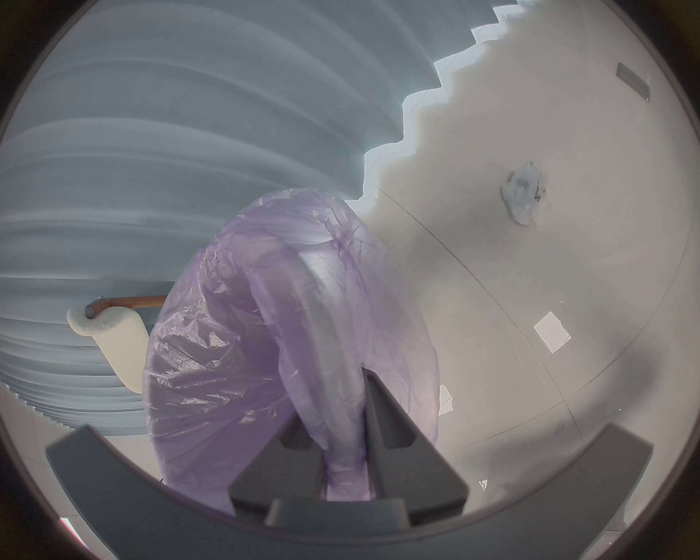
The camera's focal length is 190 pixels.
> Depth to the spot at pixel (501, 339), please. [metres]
0.318
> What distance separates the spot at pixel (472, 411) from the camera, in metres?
0.339
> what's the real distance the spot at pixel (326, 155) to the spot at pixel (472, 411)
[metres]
0.730
